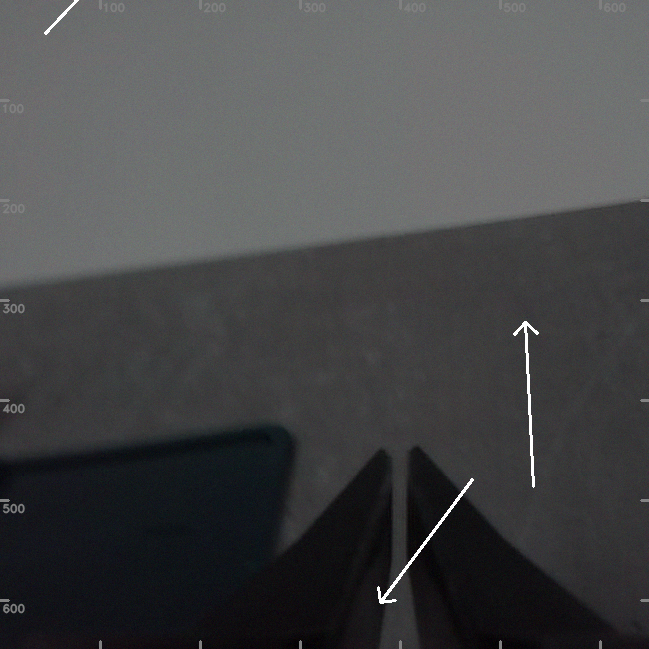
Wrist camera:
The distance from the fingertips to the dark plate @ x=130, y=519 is 31.5 cm.
